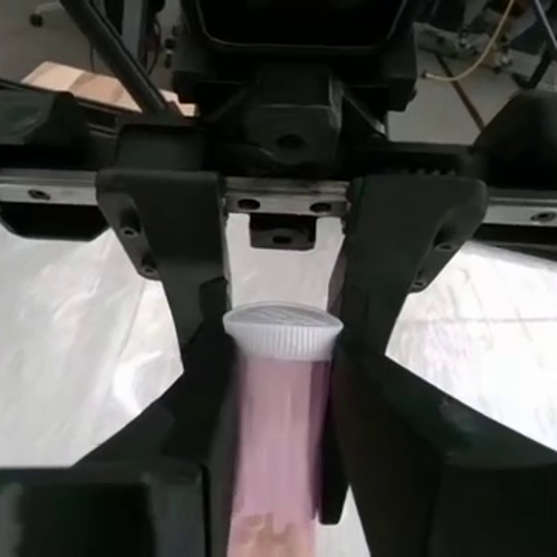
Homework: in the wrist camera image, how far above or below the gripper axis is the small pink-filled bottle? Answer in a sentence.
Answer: Shift 13 mm up to line up.
